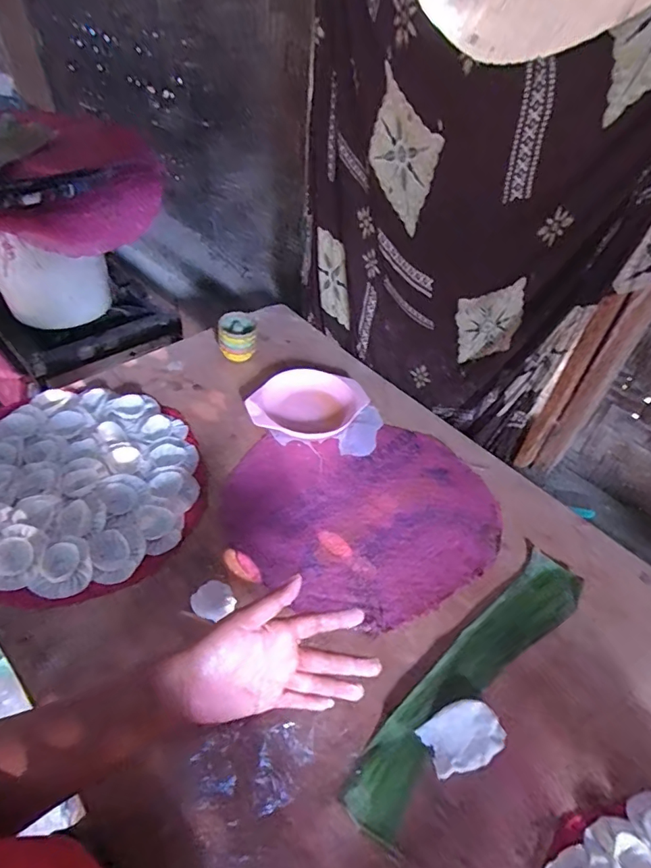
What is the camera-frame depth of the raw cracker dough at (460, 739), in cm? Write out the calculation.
Edge pixels: (433, 768), (505, 731)
Physical size across the view ≈ 7.9 cm
Size in the image = √((505 - 433)² + (768 - 731)²) = 81 px
Focal length ≈ 490 px
Depth = focal length × physical size / size in the image = 490 × 7.9 / 81 = 47.8 cm
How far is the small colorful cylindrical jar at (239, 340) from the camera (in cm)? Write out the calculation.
Edge pixels: (236, 311), (236, 363)
Physical size across the view ≈ 8.8 cm
Size in the image = 363 - 311 = 52 px
Depth = focal length × physical size / size in the image = 490 × 8.8 / 52 = 82.9 cm
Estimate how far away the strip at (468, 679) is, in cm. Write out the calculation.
Edge pixels: (558, 562), (357, 823)
Physical size across the view ≈ 35.6 cm
Size in the image = √((558 - 357)² + (823 - 562)²) = 329 px
Depth = focal length × physical size / size in the image = 490 × 35.6 / 329 = 53.0 cm
